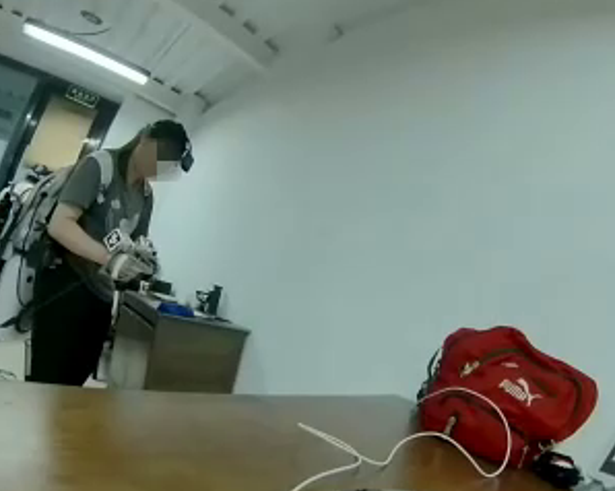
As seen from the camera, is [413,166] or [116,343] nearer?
[413,166]

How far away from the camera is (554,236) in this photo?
78.5 centimetres

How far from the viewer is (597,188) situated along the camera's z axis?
74.0cm

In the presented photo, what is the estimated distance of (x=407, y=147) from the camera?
131.5 cm

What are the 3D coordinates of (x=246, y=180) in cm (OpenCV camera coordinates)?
(-40.4, -44.0, 216.8)

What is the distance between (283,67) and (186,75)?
1385 mm

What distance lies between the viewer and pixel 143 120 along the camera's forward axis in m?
3.55

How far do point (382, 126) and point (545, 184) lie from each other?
796mm

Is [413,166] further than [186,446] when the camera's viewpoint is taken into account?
Yes

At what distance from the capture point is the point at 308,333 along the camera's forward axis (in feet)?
4.26

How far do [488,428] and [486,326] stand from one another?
43.2 centimetres

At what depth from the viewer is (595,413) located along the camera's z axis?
1.684 ft

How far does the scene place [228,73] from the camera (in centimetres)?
313.6

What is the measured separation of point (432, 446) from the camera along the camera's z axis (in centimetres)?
45.4

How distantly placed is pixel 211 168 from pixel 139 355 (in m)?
1.77

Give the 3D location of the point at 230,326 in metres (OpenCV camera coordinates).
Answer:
(-0.390, 0.388, 1.502)

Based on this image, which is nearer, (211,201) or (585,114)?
(585,114)

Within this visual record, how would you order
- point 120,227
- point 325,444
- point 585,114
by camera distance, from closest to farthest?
1. point 325,444
2. point 585,114
3. point 120,227

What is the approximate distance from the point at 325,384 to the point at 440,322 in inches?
20.74

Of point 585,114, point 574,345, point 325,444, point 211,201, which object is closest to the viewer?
point 325,444

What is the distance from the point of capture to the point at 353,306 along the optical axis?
1.19 m

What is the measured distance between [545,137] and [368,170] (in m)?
0.73

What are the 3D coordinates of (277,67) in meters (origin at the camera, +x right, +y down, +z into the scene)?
(-0.265, -1.487, 2.607)
